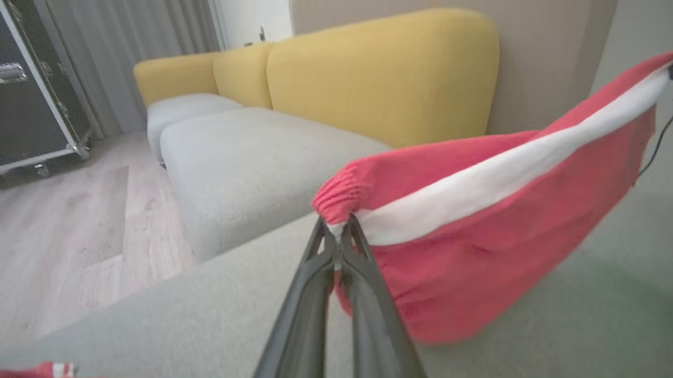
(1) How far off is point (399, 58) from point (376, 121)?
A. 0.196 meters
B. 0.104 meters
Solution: A
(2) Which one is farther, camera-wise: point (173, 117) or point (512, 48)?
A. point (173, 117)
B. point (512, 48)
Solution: A
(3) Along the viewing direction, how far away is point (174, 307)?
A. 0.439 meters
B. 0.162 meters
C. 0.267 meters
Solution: C
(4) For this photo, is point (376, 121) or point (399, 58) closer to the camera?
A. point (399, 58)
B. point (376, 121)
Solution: A
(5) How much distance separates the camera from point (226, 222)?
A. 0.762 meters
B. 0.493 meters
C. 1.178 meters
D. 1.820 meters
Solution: B
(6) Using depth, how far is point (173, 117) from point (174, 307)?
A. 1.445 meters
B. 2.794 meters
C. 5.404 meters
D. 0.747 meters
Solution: A
